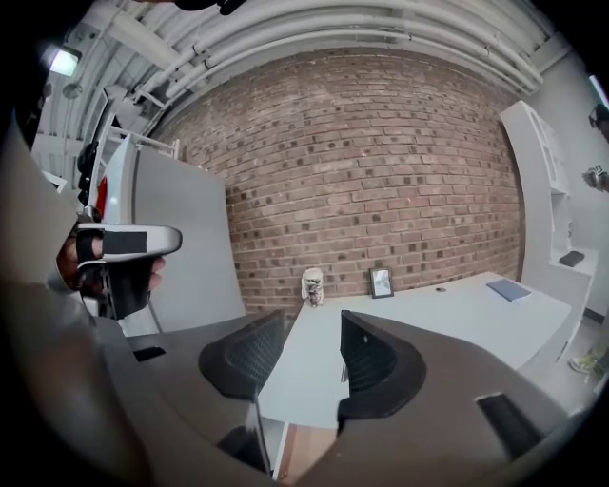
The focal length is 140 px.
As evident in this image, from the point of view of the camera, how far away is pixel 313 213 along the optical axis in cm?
72.4

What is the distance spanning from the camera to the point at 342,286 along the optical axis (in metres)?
0.741

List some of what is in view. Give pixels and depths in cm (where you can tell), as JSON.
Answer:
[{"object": "brick wall", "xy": [381, 161], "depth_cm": 63.8}, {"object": "small pale figurine", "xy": [311, 284], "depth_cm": 64.1}, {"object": "white desk", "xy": [429, 320], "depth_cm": 40.6}, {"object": "blue notebook", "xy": [510, 289]}]

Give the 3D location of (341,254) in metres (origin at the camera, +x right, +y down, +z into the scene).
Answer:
(0.155, 0.065, 0.724)

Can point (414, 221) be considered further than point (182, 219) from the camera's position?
Yes

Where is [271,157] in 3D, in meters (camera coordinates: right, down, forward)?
(-0.222, -0.478, 0.726)

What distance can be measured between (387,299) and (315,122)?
40.19 inches

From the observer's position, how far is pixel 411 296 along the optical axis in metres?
0.605

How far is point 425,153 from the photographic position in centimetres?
58.6

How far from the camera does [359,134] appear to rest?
638 mm

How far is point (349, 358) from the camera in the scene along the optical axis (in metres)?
0.086

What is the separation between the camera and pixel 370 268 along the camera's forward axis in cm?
70.6

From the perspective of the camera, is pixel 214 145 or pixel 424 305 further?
pixel 214 145

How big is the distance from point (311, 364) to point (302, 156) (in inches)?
35.15

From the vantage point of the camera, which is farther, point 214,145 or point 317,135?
point 214,145

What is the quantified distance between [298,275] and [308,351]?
0.419m

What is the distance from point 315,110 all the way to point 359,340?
100.3 centimetres

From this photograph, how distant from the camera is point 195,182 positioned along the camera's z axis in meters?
0.508
